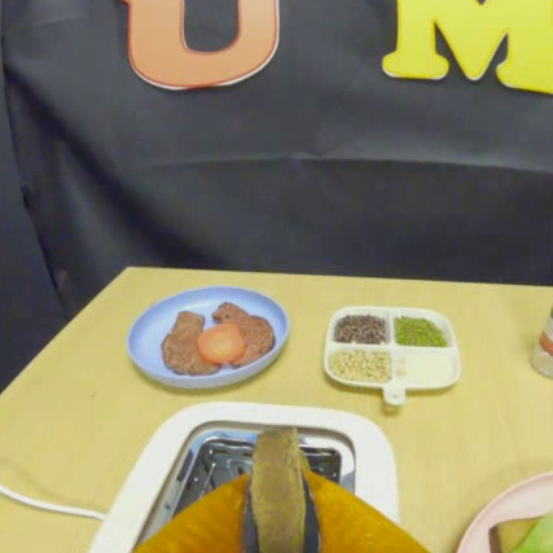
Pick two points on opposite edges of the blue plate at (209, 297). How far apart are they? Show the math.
Real size ≈ 20.1 cm
Edges: (128, 337), (286, 337)
Size in the image = 286 - 128 = 158 px
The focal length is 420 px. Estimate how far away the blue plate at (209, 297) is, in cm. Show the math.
Depth = focal length * real size / size in the image = 420 * 20.1 / 158 = 53.4 cm
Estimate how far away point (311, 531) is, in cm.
9.3
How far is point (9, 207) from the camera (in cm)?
65.2
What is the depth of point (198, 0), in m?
0.533
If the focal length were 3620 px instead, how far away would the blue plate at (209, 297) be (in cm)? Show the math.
Depth = focal length * real size / size in the image = 3620 * 20.1 / 158 = 460.5 cm
